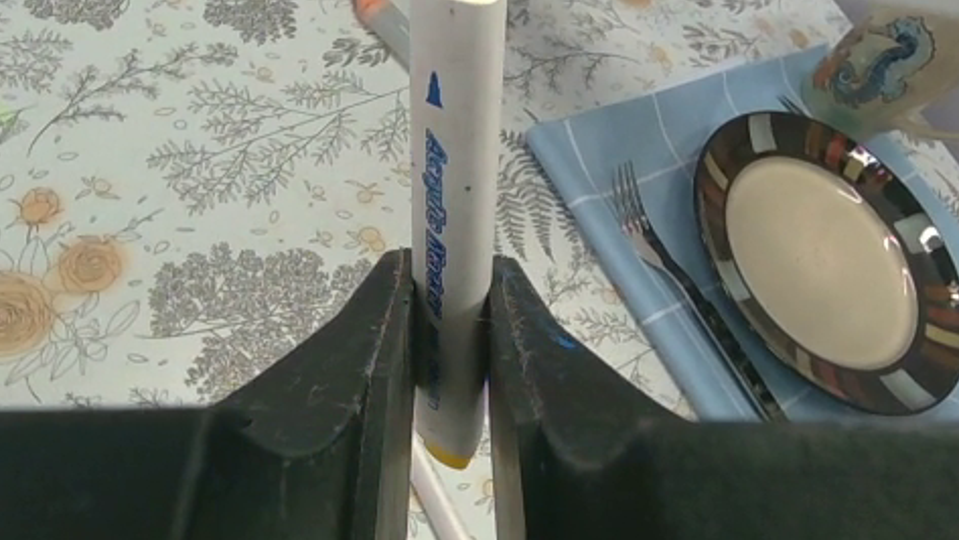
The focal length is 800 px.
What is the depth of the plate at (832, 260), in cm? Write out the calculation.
True size ≈ 22.1 cm
Edges: (729, 123), (937, 400)
Size in pixels = √((937 − 729)² + (400 − 123)²) = 346 px
Depth = focal length × true size / size in pixels = 800 × 22.1 / 346 = 51.1 cm
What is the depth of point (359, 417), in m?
0.076
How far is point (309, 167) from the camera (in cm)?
44.7
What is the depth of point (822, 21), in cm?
72.9
